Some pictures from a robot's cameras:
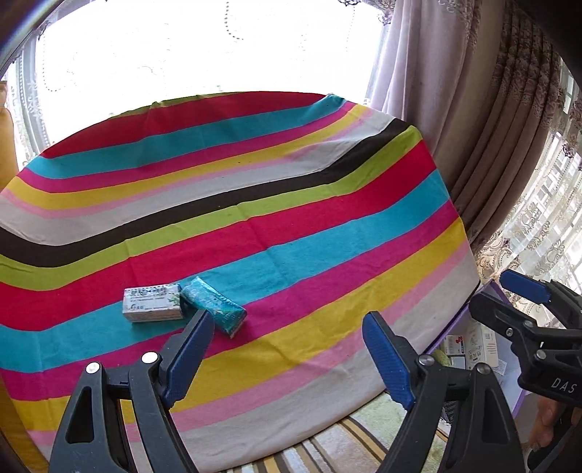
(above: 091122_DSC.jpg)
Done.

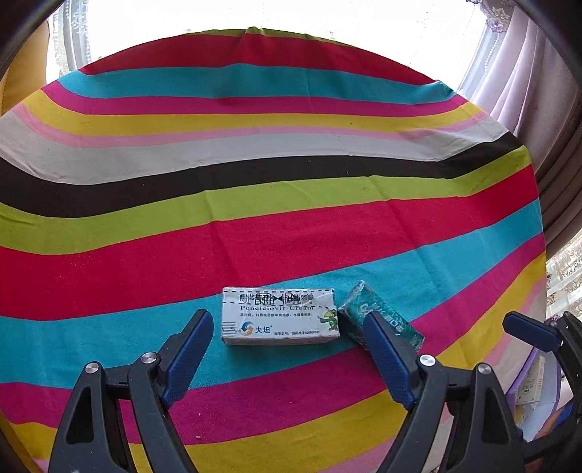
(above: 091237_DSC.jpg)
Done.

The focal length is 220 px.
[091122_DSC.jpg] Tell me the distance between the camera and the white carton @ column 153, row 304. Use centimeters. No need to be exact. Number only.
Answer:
21
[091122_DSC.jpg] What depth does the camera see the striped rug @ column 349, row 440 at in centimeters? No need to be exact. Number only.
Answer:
14
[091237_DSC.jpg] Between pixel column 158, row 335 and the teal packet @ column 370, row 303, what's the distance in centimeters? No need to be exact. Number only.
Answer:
15
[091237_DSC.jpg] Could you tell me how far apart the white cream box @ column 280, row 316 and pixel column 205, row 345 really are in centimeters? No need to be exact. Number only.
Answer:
5
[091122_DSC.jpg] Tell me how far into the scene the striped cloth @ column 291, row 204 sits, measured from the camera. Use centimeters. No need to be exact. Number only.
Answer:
38
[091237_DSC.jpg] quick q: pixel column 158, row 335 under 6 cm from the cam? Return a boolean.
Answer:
False
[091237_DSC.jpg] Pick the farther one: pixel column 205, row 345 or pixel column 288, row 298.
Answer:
pixel column 288, row 298
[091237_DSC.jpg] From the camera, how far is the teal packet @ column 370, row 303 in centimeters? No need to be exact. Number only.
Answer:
14
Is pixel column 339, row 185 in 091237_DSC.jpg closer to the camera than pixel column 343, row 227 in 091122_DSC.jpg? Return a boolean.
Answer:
True
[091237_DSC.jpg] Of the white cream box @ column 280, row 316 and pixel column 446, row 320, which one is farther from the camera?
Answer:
pixel column 446, row 320
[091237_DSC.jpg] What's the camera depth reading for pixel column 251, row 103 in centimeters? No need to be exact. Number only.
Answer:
31
